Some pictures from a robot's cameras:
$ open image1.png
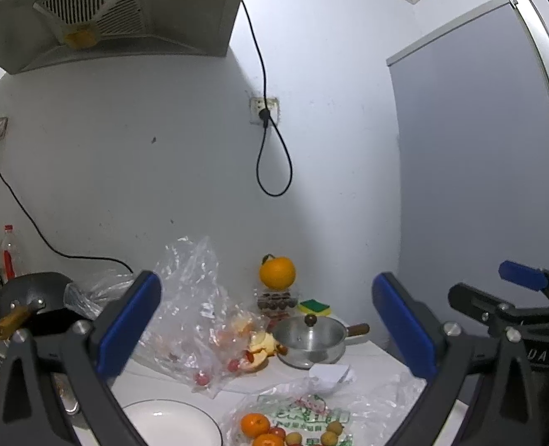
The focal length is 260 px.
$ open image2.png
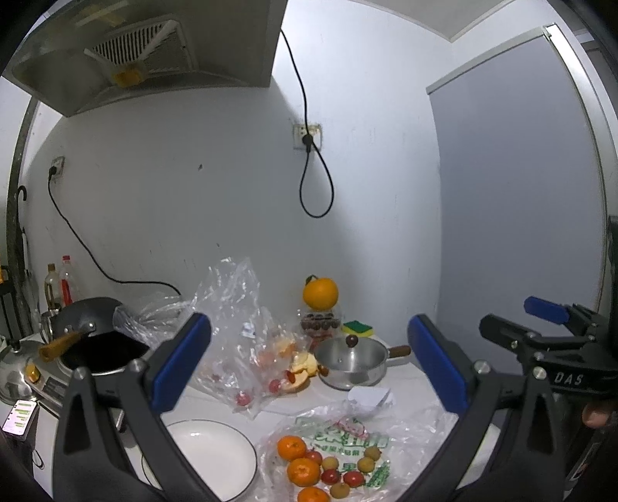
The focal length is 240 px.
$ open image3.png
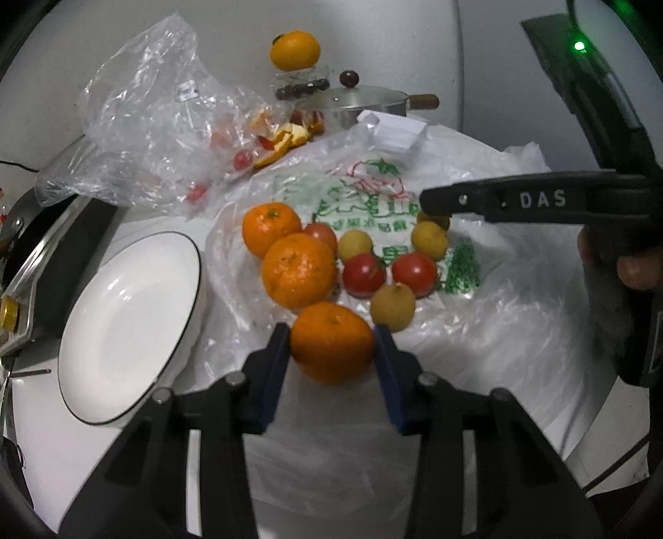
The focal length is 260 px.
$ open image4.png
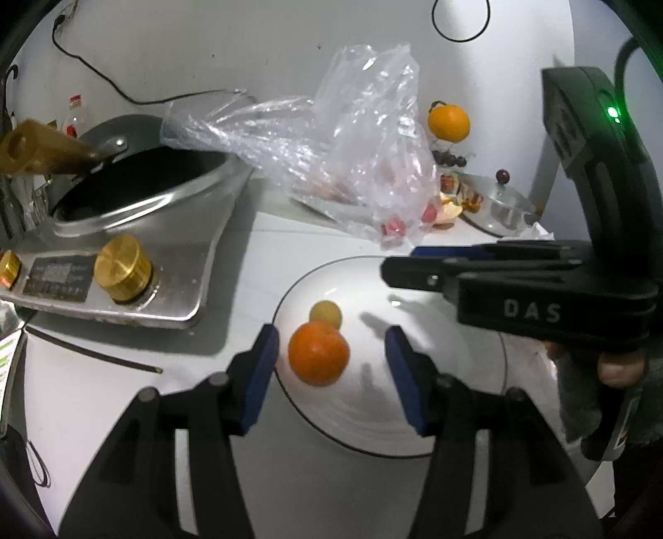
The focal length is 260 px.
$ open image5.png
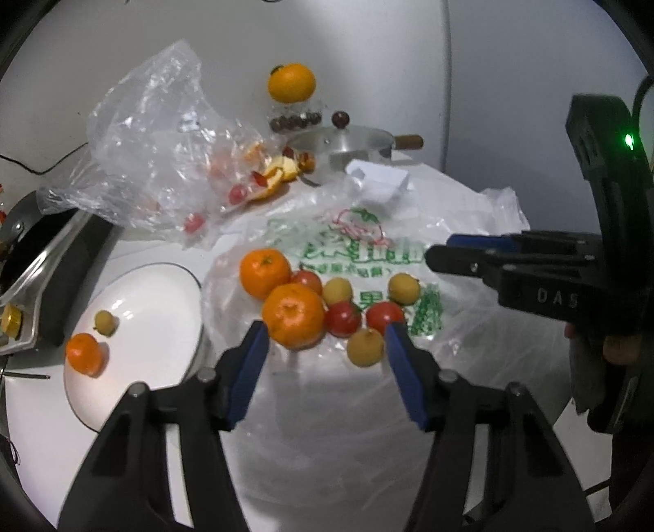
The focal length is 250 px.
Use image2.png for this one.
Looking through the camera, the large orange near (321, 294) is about sixty-one centimetres away.
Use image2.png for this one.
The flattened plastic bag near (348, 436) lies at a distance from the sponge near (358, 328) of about forty-three centimetres.
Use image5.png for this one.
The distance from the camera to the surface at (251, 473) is eleven centimetres.
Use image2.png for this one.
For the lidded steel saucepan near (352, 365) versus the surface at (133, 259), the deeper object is the surface at (133, 259).
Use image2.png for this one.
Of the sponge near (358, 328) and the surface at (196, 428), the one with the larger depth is the sponge near (358, 328).
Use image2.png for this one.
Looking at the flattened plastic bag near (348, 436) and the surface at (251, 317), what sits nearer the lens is the flattened plastic bag near (348, 436).
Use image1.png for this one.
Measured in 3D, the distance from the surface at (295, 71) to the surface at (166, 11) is forty-seven centimetres.
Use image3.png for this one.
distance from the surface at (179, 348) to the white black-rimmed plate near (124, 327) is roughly ten centimetres
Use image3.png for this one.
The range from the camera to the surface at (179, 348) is eleven centimetres.
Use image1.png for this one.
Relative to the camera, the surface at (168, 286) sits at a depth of forty-one centimetres.
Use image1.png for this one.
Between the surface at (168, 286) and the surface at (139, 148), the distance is forty-four centimetres.
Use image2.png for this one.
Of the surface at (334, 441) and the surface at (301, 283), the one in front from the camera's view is the surface at (334, 441).
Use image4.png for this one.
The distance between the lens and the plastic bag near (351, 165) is twenty-eight centimetres.
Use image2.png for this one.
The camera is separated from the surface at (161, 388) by six centimetres.
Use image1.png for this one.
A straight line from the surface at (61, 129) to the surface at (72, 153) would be ten centimetres long.
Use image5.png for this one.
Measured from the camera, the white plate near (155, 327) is nineteen centimetres away.
